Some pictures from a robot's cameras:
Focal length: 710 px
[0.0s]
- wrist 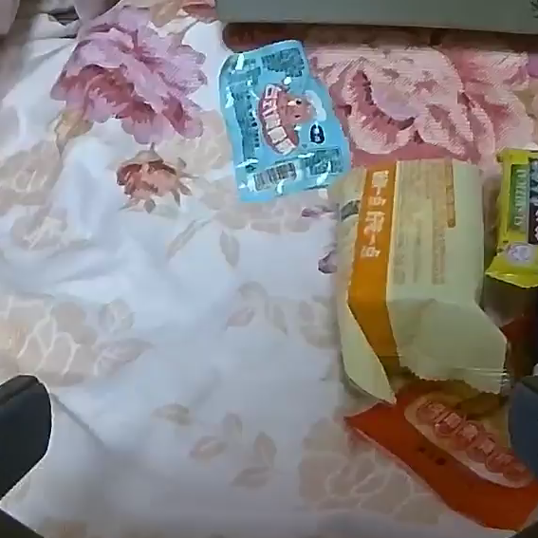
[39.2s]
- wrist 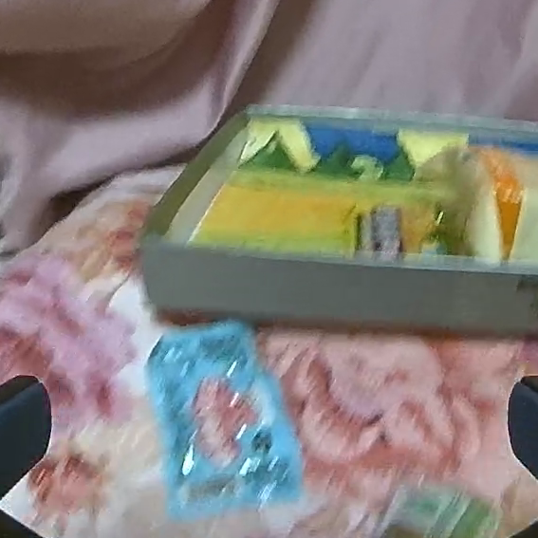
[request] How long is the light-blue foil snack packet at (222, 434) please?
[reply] 3.5 inches
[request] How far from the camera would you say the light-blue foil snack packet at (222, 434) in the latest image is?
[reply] 12.7 inches
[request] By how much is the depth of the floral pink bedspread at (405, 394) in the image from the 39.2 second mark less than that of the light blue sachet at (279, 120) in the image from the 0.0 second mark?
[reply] 2.6 inches
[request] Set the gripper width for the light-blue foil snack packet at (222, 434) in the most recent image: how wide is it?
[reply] 2.4 inches
